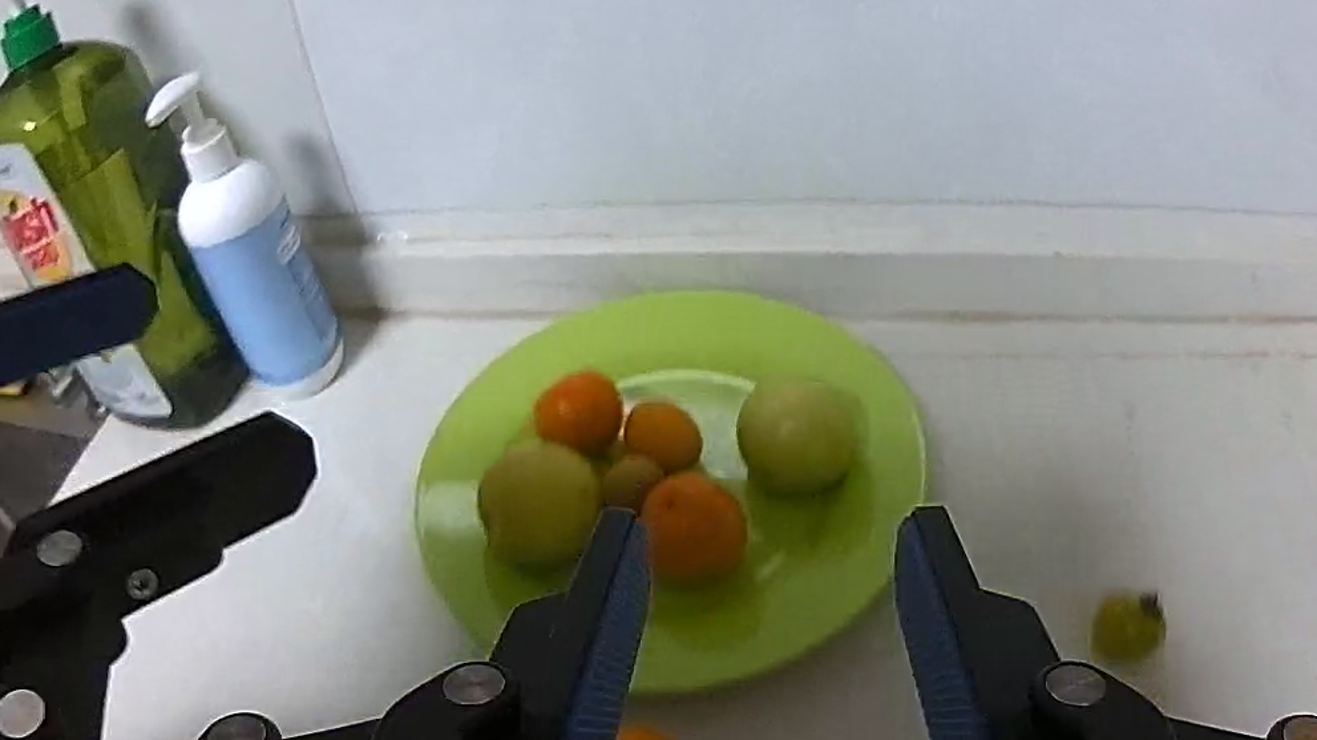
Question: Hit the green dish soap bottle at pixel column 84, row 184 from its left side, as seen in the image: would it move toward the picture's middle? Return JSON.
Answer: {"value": "yes"}

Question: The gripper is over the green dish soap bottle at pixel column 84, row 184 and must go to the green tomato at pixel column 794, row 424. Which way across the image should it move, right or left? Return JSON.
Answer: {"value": "right"}

